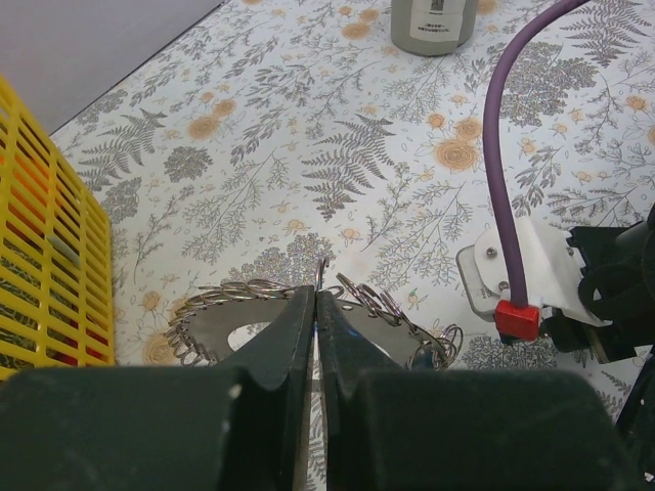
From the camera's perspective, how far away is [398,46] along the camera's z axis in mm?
542

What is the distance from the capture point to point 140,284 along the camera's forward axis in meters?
0.41

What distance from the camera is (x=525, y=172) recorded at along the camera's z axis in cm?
42.2

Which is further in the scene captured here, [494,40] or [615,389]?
[494,40]

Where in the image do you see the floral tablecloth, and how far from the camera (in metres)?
(307, 153), 0.473 metres

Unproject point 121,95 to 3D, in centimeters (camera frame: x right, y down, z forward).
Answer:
(-28.5, -22.1, 57.2)

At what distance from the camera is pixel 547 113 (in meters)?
0.46

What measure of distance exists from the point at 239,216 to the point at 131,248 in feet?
0.41

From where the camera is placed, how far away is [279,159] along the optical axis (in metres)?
0.47

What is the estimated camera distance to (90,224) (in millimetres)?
394

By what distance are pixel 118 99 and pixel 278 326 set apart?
590 mm

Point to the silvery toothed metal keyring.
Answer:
[200,325]

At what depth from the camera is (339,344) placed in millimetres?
91

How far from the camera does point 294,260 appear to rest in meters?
0.41

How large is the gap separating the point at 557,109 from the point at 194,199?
0.43 metres

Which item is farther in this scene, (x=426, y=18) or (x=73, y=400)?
(x=426, y=18)

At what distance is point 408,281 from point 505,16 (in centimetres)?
42.7

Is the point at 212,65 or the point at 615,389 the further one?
the point at 212,65

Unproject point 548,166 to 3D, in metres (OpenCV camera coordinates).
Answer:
(0.243, -0.088, 0.423)
